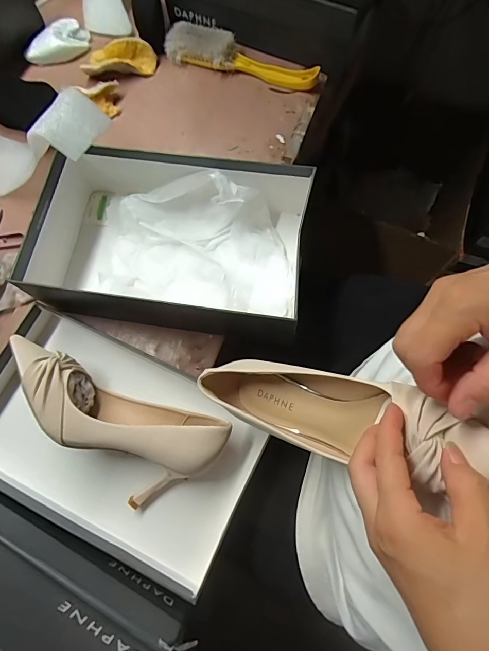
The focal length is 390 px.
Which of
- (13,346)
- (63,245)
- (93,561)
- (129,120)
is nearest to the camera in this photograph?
(93,561)

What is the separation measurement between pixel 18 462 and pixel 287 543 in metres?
0.33

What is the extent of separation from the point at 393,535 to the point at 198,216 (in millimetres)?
395

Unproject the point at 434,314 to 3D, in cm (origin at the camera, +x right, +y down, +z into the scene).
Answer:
(11.6, -0.7, 23.6)

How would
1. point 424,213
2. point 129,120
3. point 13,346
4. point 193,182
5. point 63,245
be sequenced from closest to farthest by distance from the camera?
1. point 13,346
2. point 193,182
3. point 63,245
4. point 129,120
5. point 424,213

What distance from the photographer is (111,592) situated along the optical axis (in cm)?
33.1

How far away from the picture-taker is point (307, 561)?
366 millimetres

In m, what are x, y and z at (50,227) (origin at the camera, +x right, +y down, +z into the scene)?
(-0.248, -0.125, 0.493)

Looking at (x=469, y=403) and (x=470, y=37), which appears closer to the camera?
(x=469, y=403)

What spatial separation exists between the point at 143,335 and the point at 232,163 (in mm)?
224

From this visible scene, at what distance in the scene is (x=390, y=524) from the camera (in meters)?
0.22

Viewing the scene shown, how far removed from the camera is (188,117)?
57.3 centimetres

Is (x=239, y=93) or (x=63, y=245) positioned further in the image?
(x=239, y=93)

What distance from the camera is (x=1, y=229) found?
0.52 meters

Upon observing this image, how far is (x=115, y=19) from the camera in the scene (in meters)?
0.58

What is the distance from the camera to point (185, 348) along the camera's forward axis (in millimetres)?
461

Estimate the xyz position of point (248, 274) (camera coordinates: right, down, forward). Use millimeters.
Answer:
(5, -61, 464)

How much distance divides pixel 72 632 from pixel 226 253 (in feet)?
1.26

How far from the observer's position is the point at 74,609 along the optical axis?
0.958 feet

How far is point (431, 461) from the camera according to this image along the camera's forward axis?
9.96 inches

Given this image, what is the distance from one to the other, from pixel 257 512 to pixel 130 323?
279 millimetres

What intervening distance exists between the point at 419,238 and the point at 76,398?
71.6cm

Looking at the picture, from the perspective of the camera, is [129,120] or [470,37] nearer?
[129,120]
